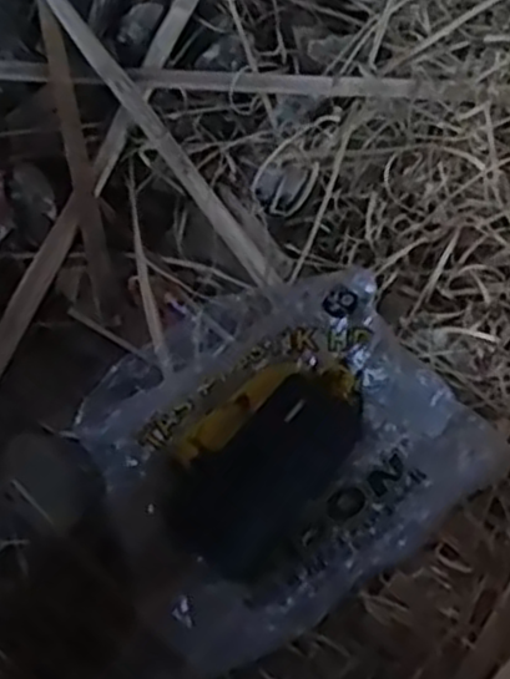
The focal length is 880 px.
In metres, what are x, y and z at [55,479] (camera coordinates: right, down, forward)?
(-0.162, 0.112, 0.725)

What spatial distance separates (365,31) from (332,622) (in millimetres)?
598

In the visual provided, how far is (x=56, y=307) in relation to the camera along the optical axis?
0.807 m

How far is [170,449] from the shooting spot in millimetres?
709

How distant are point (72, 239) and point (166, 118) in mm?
174

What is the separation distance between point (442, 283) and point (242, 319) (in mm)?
192

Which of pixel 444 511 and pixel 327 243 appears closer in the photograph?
pixel 444 511

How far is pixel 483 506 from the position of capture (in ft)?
2.202

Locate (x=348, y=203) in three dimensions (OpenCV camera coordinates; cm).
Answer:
(9.4, -13.6, 87.0)

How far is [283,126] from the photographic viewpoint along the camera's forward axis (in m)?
0.892

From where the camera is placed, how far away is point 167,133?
0.855m

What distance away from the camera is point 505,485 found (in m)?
0.709

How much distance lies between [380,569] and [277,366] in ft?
0.603

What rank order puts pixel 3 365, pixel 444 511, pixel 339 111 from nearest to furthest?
pixel 444 511 < pixel 3 365 < pixel 339 111

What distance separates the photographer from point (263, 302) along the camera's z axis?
766mm

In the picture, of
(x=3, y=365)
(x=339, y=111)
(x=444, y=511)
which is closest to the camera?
(x=444, y=511)

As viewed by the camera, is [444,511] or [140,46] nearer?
[444,511]

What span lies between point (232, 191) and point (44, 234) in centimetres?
18.9

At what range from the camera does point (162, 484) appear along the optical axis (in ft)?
2.331

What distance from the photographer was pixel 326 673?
0.667 m

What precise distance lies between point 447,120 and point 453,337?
8.94 inches

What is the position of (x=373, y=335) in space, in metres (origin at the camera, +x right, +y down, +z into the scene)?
(0.099, -0.004, 0.737)
